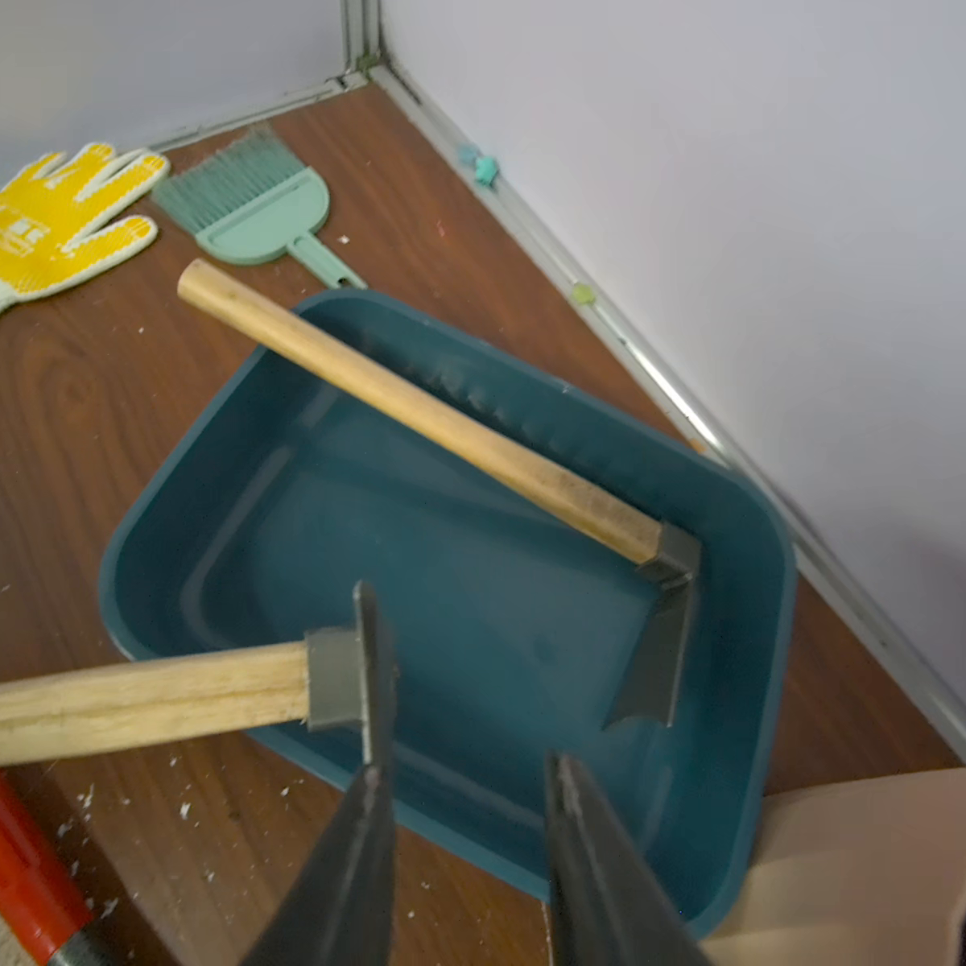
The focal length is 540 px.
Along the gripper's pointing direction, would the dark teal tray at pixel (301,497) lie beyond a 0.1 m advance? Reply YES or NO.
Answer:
YES
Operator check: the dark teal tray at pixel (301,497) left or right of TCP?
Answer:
left
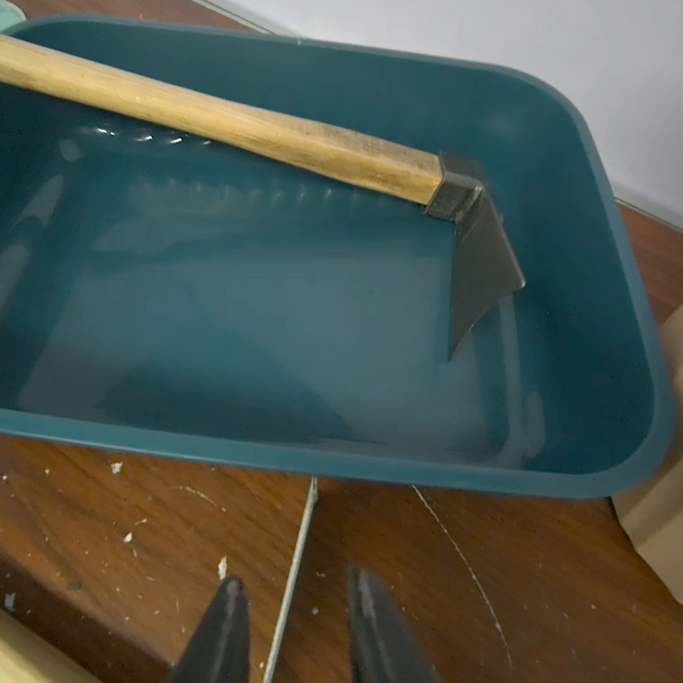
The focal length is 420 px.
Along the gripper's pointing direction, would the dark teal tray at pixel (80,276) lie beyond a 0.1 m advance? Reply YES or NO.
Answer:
YES
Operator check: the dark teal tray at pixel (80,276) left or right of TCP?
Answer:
left
